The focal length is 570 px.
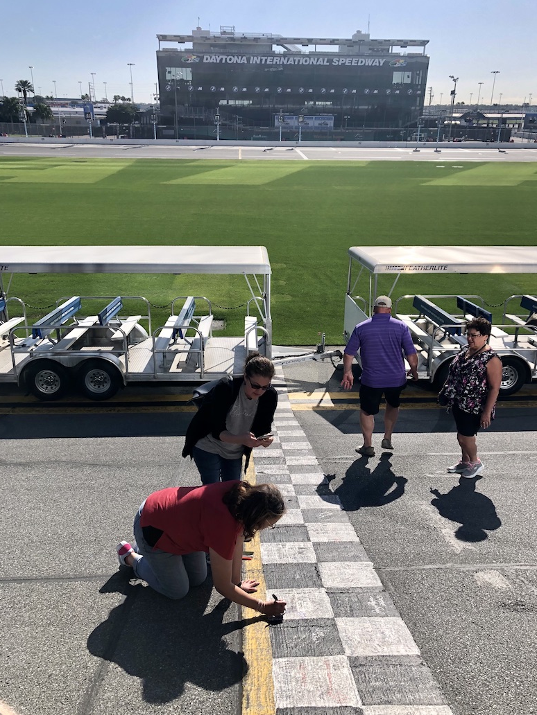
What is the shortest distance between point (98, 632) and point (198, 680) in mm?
833

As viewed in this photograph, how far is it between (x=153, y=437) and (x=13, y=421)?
2060 millimetres

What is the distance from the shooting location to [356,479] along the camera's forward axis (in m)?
6.00

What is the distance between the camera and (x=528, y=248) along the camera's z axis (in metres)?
10.2

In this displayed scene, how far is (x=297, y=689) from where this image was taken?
3282mm

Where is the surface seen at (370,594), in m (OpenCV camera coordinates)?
(0.75, 1.74, 4.15)

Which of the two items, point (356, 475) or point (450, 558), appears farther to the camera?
point (356, 475)

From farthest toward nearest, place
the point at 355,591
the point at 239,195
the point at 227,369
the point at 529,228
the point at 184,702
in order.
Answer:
the point at 239,195
the point at 529,228
the point at 227,369
the point at 355,591
the point at 184,702

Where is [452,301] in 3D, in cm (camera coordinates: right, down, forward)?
(448, -136, 1381)

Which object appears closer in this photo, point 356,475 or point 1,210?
point 356,475

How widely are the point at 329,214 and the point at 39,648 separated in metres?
25.6

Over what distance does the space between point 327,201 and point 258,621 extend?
30312mm

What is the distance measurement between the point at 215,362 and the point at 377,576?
16.4 ft

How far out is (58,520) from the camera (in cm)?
513

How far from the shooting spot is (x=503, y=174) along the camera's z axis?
169 ft

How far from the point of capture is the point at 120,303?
395 inches

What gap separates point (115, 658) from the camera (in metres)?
3.57

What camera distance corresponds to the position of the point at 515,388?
27.7 ft

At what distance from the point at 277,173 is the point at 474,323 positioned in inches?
1810

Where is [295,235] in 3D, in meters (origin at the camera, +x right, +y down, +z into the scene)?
(1.06, -4.74, 21.97)

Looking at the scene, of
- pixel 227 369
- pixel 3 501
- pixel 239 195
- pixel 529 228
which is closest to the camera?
pixel 3 501

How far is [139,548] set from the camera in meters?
3.90

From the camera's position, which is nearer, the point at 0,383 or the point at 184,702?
the point at 184,702
